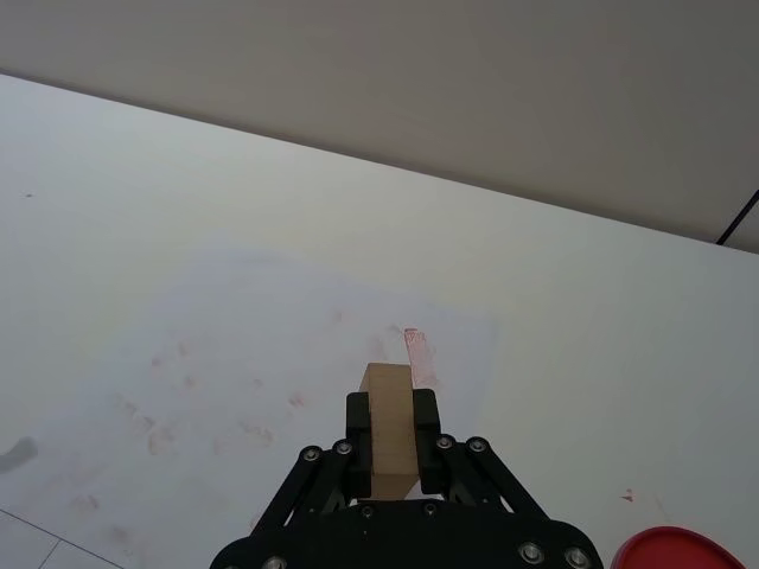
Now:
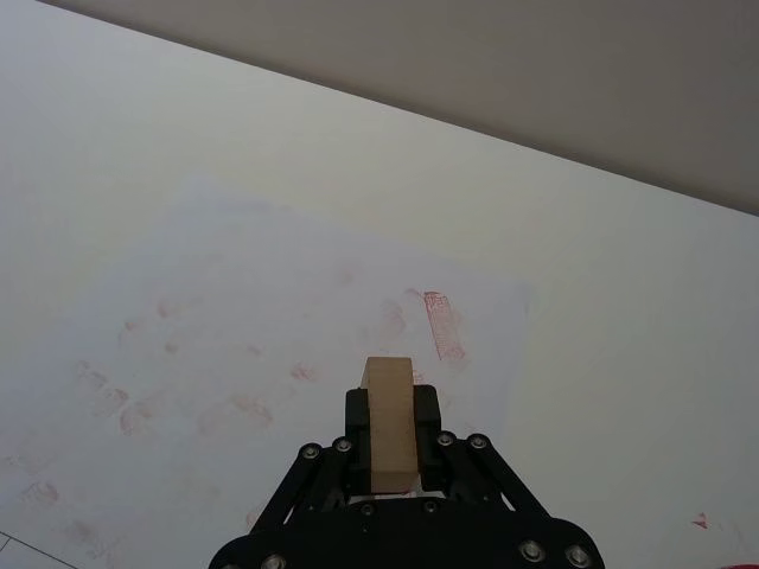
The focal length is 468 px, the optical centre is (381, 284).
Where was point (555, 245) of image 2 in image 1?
[491, 294]
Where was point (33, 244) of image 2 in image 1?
[63, 318]
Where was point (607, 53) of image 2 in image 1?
[523, 137]
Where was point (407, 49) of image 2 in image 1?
[366, 138]
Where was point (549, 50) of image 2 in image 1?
[478, 136]
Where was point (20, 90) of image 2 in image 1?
[48, 191]
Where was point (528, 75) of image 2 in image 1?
[464, 155]
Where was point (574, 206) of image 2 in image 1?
[507, 260]
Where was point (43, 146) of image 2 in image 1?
[68, 236]
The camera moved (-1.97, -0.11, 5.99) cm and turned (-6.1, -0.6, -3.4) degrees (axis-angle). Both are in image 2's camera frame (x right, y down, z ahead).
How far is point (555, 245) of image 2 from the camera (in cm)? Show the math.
Same point in image 1: (491, 294)
Lens distortion: small
Corrected for the turn = (491, 294) rotated by (6.1, 0.6, 3.4) degrees = (497, 251)
Shift in x = 497 − 555 = -58 px
Pixels from centre = 497 − 381 = 116 px
Depth = (focal length × move right − pixels from centre × move ahead) / shift = (468 × (-1.97) − 116 × 5.99) / (-58) = (-921.96 − 694.84) / (-58) = -1616.8 / (-58) = 27.9 cm
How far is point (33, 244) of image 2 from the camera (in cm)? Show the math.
Same point in image 1: (63, 318)
Lens distortion: small
Corrected for the turn = (63, 318) rotated by (6.1, 0.6, 3.4) degrees = (70, 249)
Shift in x = 70 − 33 = 37 px
Pixels from centre = 70 − 381 = -311 px
Depth = (focal length × move right − pixels from centre × move ahead) / shift = (468 × (-1.97) − (-311) × 5.99) / 37 = (-921.96 − (-1862.89)) / 37 = 940.93 / 37 = 25.4 cm
